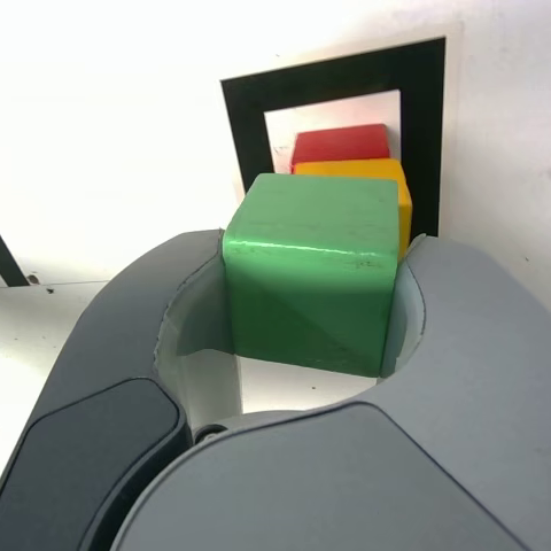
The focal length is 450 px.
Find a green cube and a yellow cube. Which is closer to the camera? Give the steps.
Green cube: at (309, 246), depth ~ 9.7 cm
Yellow cube: at (386, 169), depth ~ 16.8 cm
Comparison: 9.7 < 16.8
Answer: green cube
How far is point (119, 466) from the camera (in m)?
0.062
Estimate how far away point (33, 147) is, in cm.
25.2
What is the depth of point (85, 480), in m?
0.061
